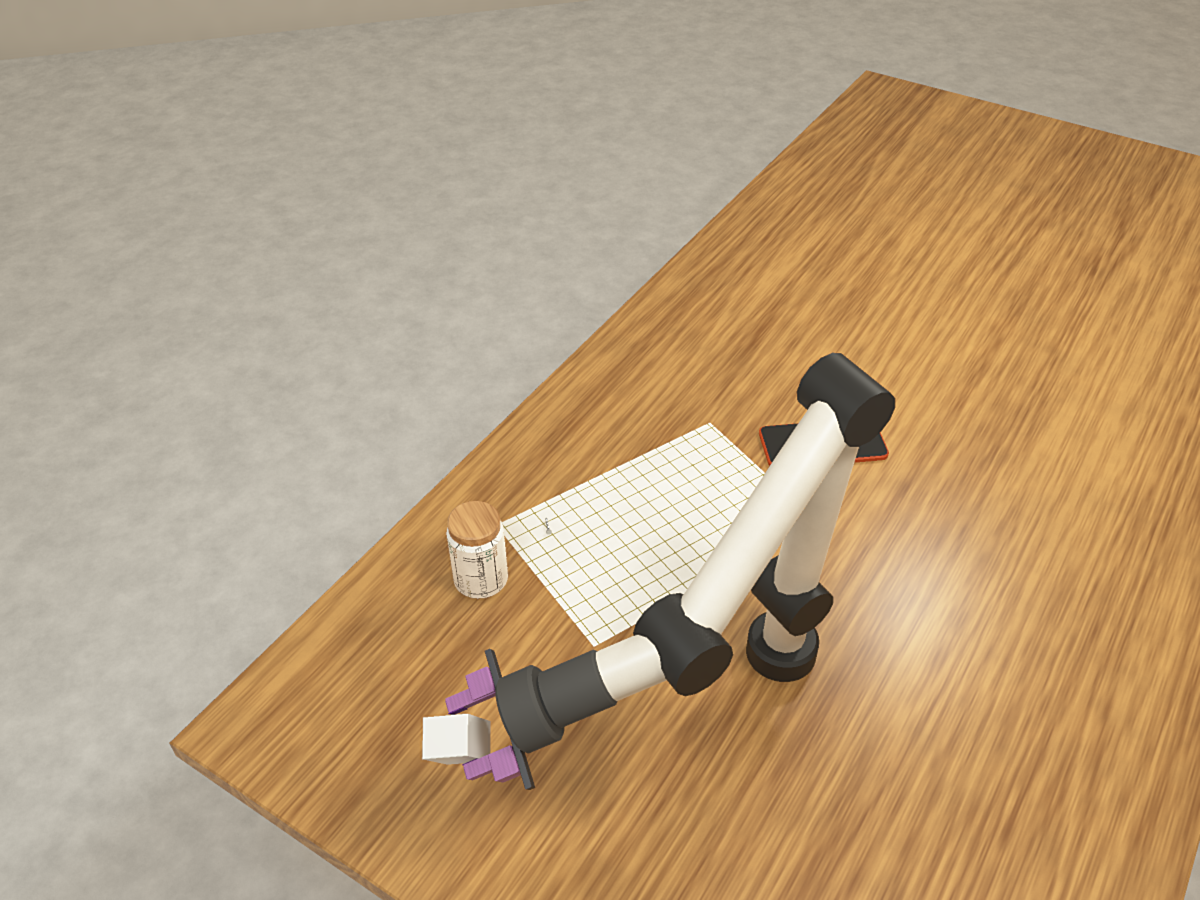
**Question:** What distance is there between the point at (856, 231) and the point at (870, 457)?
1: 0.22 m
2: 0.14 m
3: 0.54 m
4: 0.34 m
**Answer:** 3: 0.54 m

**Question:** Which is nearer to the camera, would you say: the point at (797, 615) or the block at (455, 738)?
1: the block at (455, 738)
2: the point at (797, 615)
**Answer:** 1: the block at (455, 738)

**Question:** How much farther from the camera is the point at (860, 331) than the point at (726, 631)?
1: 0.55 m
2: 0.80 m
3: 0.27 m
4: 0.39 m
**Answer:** 4: 0.39 m

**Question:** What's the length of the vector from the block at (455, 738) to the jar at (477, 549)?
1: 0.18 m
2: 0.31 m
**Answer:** 2: 0.31 m

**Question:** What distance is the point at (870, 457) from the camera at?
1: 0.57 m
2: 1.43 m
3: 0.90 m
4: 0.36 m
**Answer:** 2: 1.43 m

